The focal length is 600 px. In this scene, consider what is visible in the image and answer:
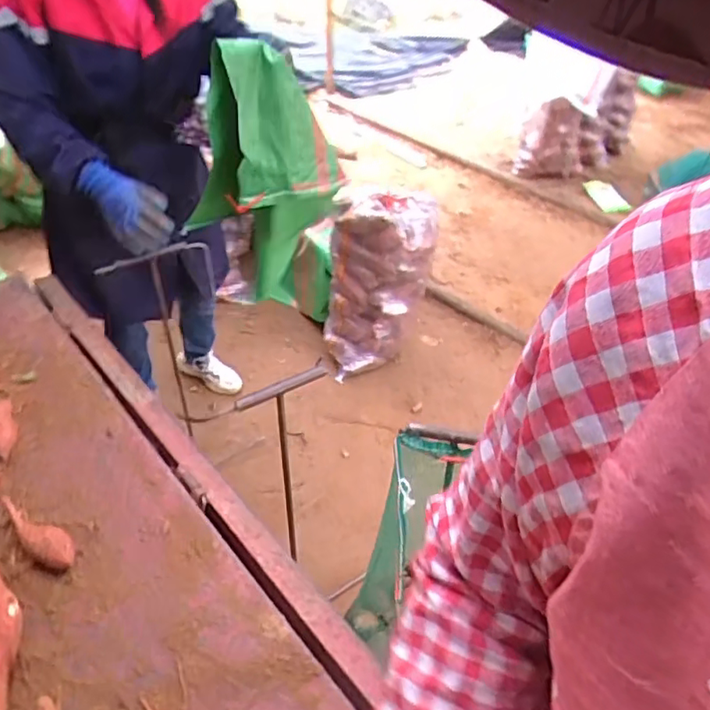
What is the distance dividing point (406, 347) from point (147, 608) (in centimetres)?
158.0

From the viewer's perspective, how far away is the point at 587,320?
240mm

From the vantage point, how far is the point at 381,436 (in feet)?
6.19

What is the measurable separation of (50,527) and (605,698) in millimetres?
666

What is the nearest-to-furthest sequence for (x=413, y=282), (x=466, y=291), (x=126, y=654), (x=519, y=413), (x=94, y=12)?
(x=519, y=413) → (x=126, y=654) → (x=94, y=12) → (x=413, y=282) → (x=466, y=291)

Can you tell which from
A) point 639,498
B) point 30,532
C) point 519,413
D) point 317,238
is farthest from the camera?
point 317,238

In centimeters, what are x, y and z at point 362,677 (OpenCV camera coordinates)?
(0.8, 35.3, 65.4)

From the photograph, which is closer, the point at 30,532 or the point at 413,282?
the point at 30,532

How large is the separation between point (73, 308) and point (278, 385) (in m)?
0.52

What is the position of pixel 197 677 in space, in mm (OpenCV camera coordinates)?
(-166, 338, 625)

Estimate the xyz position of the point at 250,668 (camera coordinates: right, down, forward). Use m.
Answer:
(-0.111, 0.334, 0.636)

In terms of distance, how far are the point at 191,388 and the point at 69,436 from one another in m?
1.15

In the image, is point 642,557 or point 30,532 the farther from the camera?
point 30,532

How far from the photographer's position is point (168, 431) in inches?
36.48

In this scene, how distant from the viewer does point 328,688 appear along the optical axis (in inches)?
24.58

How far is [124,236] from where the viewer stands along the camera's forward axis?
112.2cm

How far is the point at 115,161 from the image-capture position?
1343mm

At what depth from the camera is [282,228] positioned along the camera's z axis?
132.4cm

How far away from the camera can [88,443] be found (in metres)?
0.86

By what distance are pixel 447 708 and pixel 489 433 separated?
7.06 inches

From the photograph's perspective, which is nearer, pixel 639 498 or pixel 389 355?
pixel 639 498

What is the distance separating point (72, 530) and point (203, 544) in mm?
163

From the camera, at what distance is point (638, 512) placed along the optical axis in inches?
8.43
